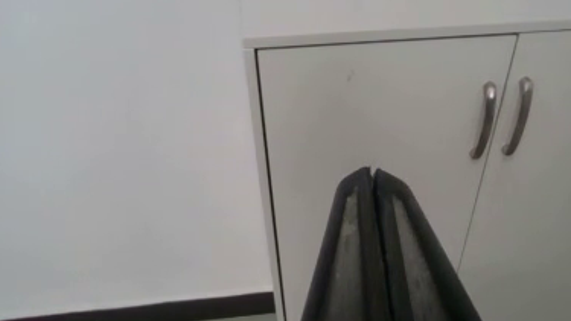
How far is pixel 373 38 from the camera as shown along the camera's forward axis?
1.392 ft

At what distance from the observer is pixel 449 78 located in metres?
0.46

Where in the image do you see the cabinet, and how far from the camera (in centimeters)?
(562, 186), 55.3 centimeters

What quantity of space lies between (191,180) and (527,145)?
52.6cm

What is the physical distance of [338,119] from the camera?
18.34 inches

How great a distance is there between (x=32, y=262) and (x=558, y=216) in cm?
86.5

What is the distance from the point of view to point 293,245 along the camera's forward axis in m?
0.56

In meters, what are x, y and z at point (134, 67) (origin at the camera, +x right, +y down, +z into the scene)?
(-0.205, -0.126, 0.722)

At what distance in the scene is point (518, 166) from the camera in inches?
20.85

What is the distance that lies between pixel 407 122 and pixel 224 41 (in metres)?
0.33

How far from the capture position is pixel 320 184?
20.05 inches

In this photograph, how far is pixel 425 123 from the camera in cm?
48.3

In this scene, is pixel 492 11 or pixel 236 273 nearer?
pixel 492 11

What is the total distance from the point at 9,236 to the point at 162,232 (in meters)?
0.25

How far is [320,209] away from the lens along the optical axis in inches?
20.82

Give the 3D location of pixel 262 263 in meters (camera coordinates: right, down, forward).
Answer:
(-0.043, 0.201, 0.961)

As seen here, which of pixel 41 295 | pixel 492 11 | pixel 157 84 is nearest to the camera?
pixel 492 11

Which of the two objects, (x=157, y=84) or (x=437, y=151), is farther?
(x=157, y=84)
